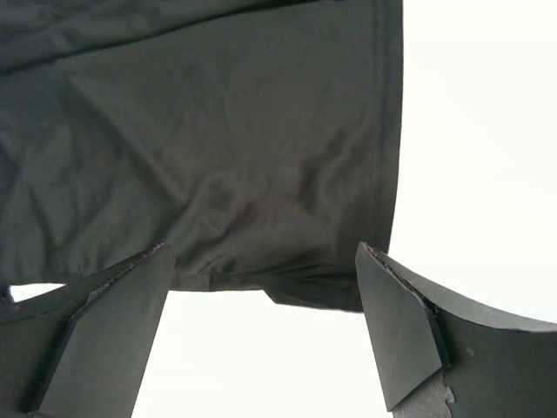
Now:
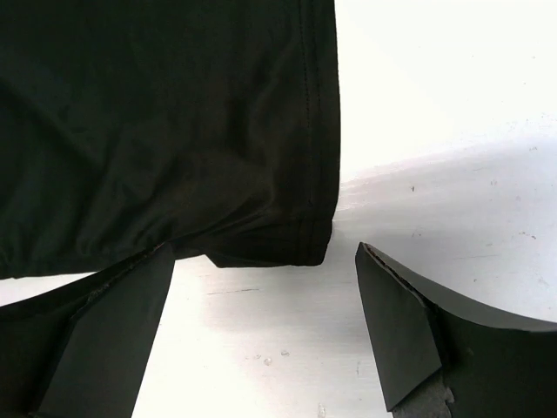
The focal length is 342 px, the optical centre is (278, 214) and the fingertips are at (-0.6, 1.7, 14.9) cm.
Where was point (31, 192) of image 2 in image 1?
[116, 214]
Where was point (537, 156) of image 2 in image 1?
out of view
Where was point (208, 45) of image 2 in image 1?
[292, 116]
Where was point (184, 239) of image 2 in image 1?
[247, 275]
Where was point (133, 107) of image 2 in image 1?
[218, 157]
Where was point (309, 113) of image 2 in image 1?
[372, 184]
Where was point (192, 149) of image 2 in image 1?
[266, 199]
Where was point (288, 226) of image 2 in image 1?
[342, 276]
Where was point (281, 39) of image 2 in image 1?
[356, 121]
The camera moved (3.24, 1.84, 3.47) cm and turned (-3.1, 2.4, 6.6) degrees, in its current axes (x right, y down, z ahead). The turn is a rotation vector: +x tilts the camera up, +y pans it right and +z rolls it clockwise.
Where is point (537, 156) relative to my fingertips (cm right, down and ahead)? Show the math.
In image 1: out of view, so can't triangulate
Depth ≈ 17.3 cm
Right of the camera ≈ 13.3 cm
Down from the camera ≈ -3.0 cm
Offset = (right, down, depth) - fingertips = (13.3, -3.0, 17.3) - (-0.6, 1.7, 14.9) = (13.9, -4.7, 2.4) cm
If I closed now, would that point be between the fingertips? no
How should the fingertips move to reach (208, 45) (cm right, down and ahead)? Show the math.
In image 1: (292, 116)
Lens distortion: small
With the camera's turn undone = (292, 116) rotated by (3.1, -2.4, -6.6) degrees = (265, 96)
Shift in x = 265 - 208 = 57 px
Pixels from centre = 265 - 278 = -13 px
Depth = (focal length * move right - pixels from centre * move ahead) / shift = (342 * 3.24 - (-13) * 3.47) / 57 = (1108.08 - (-45.11)) / 57 = 1153.19 / 57 = 20.2 cm
Right of the camera = (x - centre x) * depth / focal length = (208 - 278) * 20.2 / 342 = -4.1 cm
Down from the camera = (y - centre y) * depth / focal length = (45 - 214) * 20.2 / 342 = -10.0 cm
Offset = (right, down, depth) - fingertips = (-4.1, -10.0, 20.2) - (-0.6, 1.7, 14.9) = (-3.5, -11.7, 5.3) cm
If I closed now, would that point be between the fingertips? no
